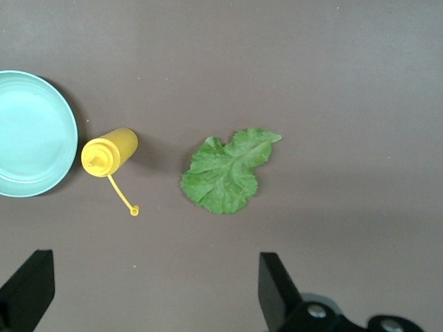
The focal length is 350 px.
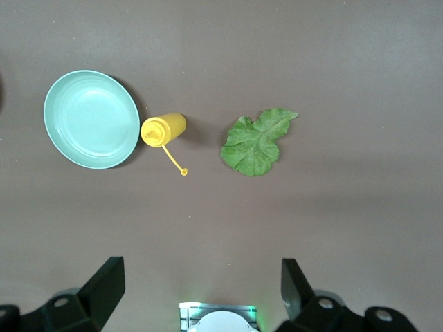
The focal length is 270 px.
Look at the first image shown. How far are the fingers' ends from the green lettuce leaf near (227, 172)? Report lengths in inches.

approx. 15.4 inches

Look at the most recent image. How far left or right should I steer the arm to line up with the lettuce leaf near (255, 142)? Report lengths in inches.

right by 3.2 inches

